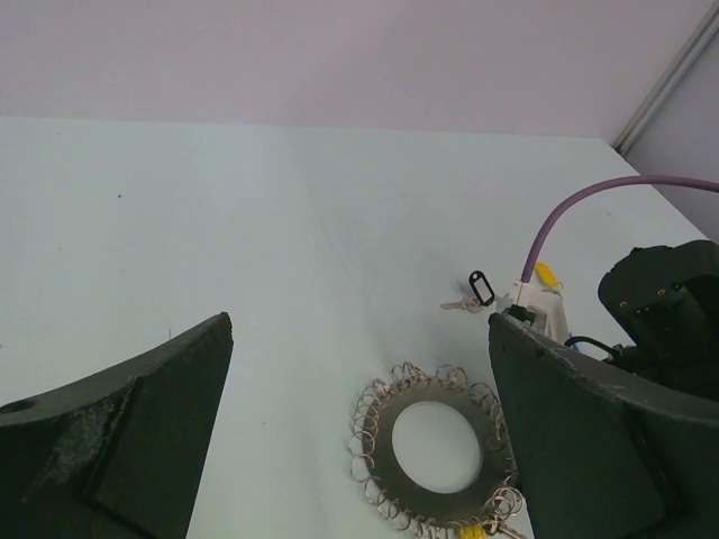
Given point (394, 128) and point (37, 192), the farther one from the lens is point (394, 128).
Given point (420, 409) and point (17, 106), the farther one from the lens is point (17, 106).
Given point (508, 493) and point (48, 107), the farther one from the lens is point (48, 107).
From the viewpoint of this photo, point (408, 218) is 612 mm away.
